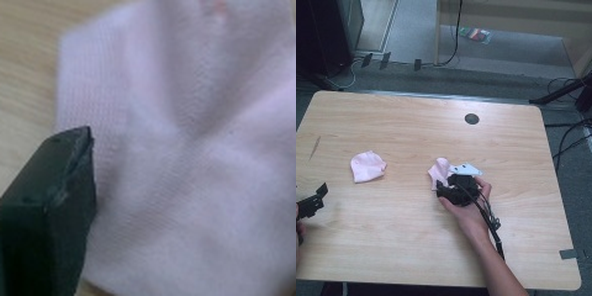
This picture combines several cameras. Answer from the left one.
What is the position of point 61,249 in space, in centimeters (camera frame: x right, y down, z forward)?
(-1.4, 1.6, 7.1)

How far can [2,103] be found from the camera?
0.137 metres

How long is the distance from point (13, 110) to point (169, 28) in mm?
56

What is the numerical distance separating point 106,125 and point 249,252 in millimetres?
45

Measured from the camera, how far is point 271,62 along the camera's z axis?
11.0 centimetres

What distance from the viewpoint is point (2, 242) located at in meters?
0.069

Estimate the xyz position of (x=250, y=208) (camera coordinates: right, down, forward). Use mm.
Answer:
(22, 13, 93)

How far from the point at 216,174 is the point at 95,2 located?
0.089 metres

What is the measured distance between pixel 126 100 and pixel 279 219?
1.74 inches

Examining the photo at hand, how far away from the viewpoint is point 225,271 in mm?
104

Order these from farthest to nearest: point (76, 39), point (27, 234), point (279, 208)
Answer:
point (76, 39) > point (279, 208) > point (27, 234)

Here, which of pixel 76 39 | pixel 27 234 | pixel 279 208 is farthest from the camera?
pixel 76 39

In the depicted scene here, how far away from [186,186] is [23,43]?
0.085 m

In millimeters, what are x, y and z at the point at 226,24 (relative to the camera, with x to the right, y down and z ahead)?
(22, -34, 119)

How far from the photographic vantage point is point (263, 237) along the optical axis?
97 mm

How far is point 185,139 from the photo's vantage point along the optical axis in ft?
0.333

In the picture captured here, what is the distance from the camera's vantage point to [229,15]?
120 mm

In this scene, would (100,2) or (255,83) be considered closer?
(255,83)

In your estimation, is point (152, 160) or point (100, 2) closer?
point (152, 160)

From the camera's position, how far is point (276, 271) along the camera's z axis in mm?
102

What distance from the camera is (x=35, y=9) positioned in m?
0.157

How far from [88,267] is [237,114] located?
2.06 inches
